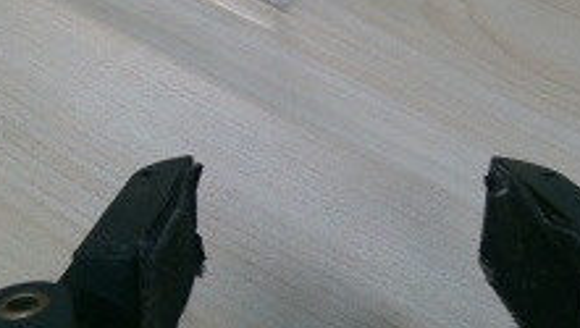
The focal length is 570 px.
1. What's the distance from my viewpoint to the point at (82, 177), in centimetres? A rough figure will do. Digits only.
14
2. From the camera, how far is the point at (224, 274), in centimetres? A rough figure will do. Digits only.
13
3. The point at (410, 229) — depth, in centimetres? A rough figure will do. Digits only.
14
4. How far from the point at (72, 56) is the point at (135, 35), in centimetres? A rough figure will do. Digits only.
2
5. Find the depth of the point at (72, 56). Give it in centimetres. A rough figure will do. Digits only.
16
6. How far back from the lens is the point at (263, 45), in centimetres? A rough figure will do. Digits only.
16
